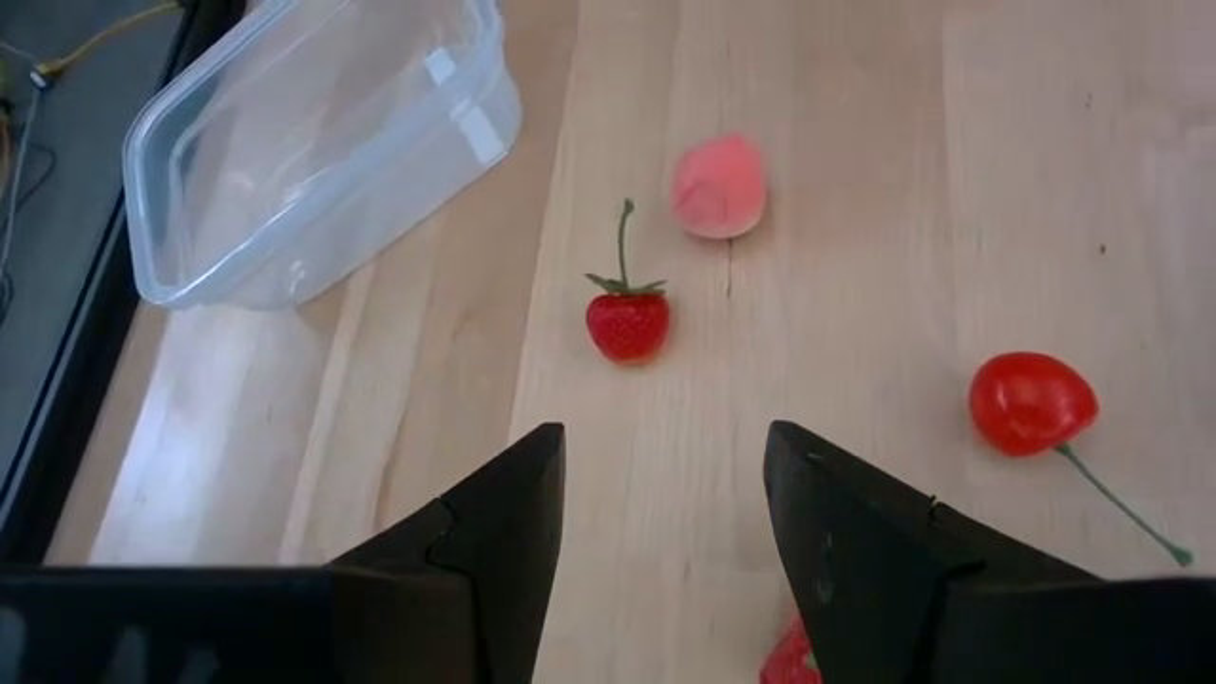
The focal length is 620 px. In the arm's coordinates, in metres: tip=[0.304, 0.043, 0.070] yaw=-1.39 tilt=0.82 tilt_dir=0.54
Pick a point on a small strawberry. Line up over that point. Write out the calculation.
Small strawberry: at (627, 312)
Going straight down, the gripper lands at: (748, 514)
Gap right in the picture ≈ -0.028 m
Gap up in the picture ≈ 0.061 m
Picture right, in the arm's axes = (cos(yaw), sin(yaw)) = (cos(-1.39), sin(-1.39)) = (0.180, -0.984)
Picture up, in the arm's axes = (-sin(yaw), cos(yaw)) = (0.984, 0.180)
Move = gap right × picture right + gap up × picture up = -0.028 × (0.180, -0.984) + 0.061 × (0.984, 0.180) = (0.055, 0.039) m
Target = tip + move = (0.304, 0.043) + (0.055, 0.039) = (0.359, 0.082) m
Length of the move = √(0.055² + 0.039²) = 0.067 m
Lined up to begin with (within 0.02 m)? 0.067 ≥ 0.02, so no
